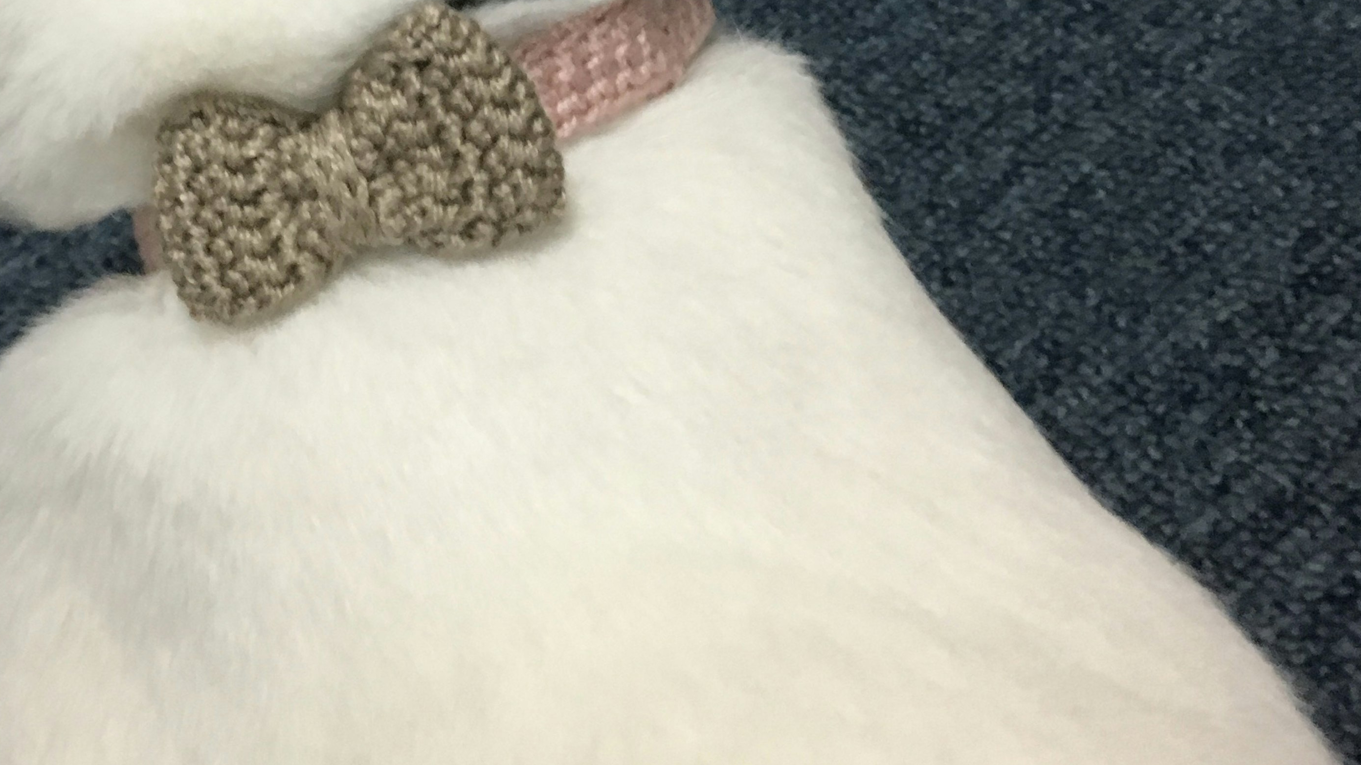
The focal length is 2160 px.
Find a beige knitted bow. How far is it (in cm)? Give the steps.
Pixel: (355, 170)
Edge pixels: (162, 238), (542, 105)
Size in pixels = √((542 - 162)² + (238 - 105)²) = 403 px
Real size ≈ 4.9 cm
Distance from the camera = focal length · real size / size in pixels = 2160 · 4.9 / 403 = 26.3 cm
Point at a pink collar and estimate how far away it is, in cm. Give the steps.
Pixel: (591, 60)
Edge pixels: (141, 259), (710, 9)
Size in pixels = √((710 - 141)² + (259 - 9)²) = 621 px
Real size ≈ 8.2 cm
Distance from the camera = focal length · real size / size in pixels = 2160 · 8.2 / 621 = 28.5 cm
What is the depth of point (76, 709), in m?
0.271
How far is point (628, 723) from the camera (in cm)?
24.2
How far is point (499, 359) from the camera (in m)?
0.264
